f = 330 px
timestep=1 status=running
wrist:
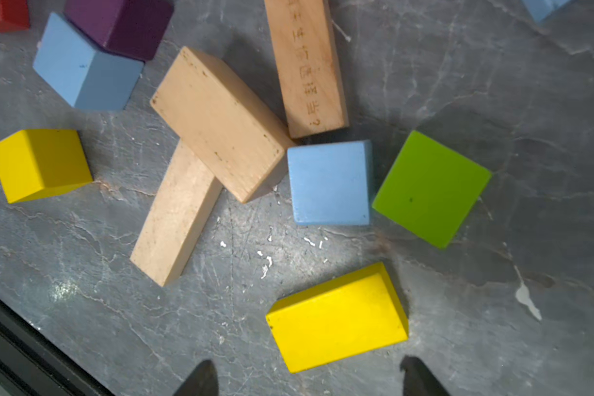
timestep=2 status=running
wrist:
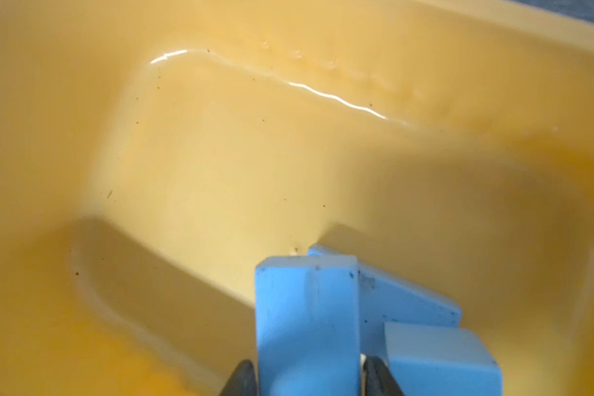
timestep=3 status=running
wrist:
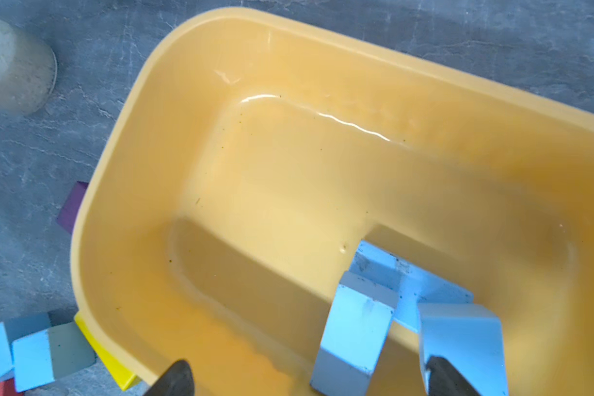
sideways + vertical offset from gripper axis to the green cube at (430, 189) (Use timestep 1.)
Roughly 4.2 centimeters to the right and 3.7 centimeters up.

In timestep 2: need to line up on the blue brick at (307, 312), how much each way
Go 0.1 centimeters to the left and 2.2 centimeters up.

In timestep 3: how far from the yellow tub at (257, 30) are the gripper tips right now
The fingertips are 14.1 centimeters from the yellow tub at (257, 30).

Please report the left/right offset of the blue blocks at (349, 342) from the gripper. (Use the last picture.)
For the blue blocks at (349, 342): 1.9 centimeters to the right.

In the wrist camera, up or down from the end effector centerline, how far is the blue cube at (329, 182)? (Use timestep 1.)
Target offset 3.4 centimeters up.

